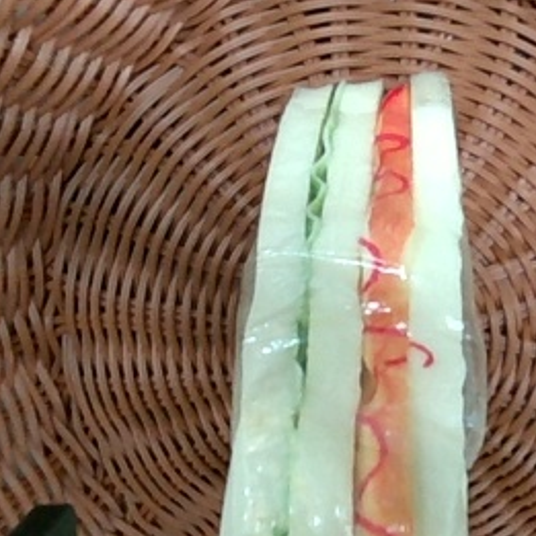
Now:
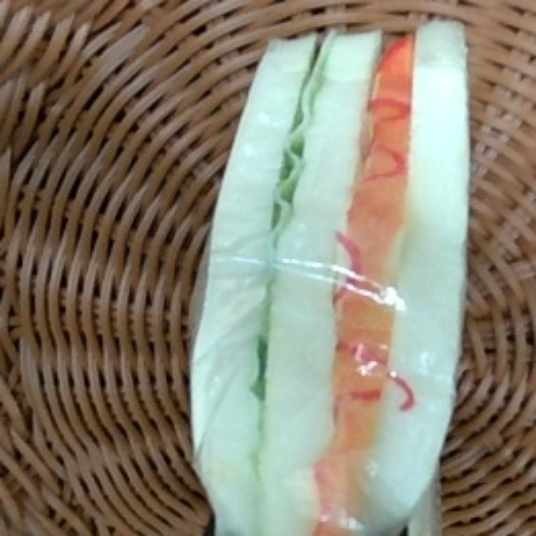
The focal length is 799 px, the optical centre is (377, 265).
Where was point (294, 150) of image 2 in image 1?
[319, 176]
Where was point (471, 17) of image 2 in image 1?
[452, 62]
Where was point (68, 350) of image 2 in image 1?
[106, 344]
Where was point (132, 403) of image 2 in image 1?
[161, 391]
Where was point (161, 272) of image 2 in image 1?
[189, 275]
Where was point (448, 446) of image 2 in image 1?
hidden
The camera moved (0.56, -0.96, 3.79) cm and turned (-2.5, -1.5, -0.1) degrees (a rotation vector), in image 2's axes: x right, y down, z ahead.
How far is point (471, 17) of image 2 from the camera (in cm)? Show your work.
Same point in image 1: (452, 62)
Lens distortion: small
Corrected for the turn = (452, 62) rotated by (2.5, 1.5, 0.1) degrees = (475, 24)
Shift in y = 24 - 17 = 7 px, too small to triangulate
Estimated depth ≈ 20.1 cm
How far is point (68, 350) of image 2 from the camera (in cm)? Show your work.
Same point in image 1: (106, 344)
Lens distortion: small
Corrected for the turn = (106, 344) rotated by (2.5, 1.5, 0.1) degrees = (130, 308)
Shift in x = 130 - 68 = 62 px
Pixels from centre = 130 - 377 = -247 px
Depth = (focal length × move right - pixels from centre × move ahead) / shift = (799 × 0.56 - (-247) × 3.79) / 62 = (447.44 - (-936.13)) / 62 = 1383.57 / 62 = 22.3 cm
